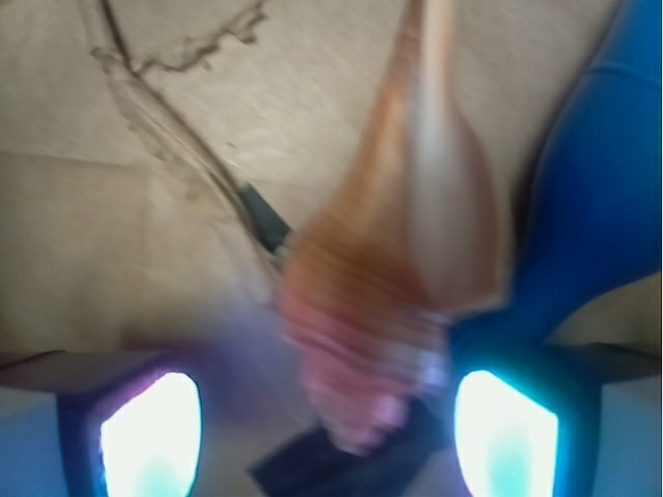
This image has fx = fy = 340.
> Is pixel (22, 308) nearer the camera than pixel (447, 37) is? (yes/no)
No.
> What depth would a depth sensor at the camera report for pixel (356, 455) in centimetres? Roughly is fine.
8 centimeters.
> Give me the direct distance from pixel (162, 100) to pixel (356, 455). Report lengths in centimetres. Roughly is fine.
9 centimeters.
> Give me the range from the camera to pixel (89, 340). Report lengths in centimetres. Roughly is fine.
8 centimeters.
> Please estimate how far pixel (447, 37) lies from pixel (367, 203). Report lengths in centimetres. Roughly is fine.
3 centimeters.
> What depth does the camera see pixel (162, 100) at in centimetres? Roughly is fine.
7 centimeters.
